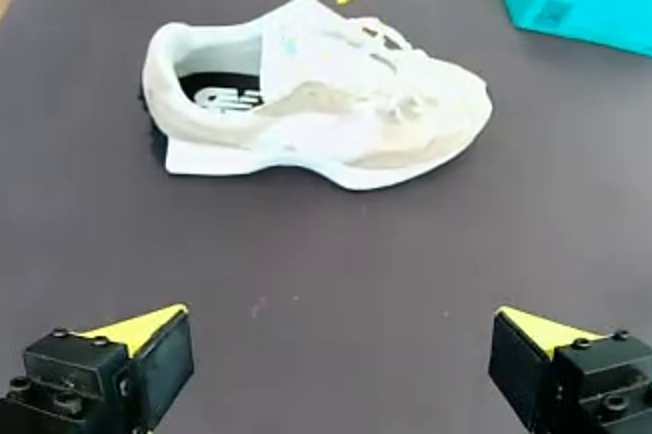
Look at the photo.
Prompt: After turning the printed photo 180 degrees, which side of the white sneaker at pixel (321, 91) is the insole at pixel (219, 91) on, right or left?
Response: Right.

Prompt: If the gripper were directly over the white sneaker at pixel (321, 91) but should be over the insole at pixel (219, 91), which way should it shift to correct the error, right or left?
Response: Left.

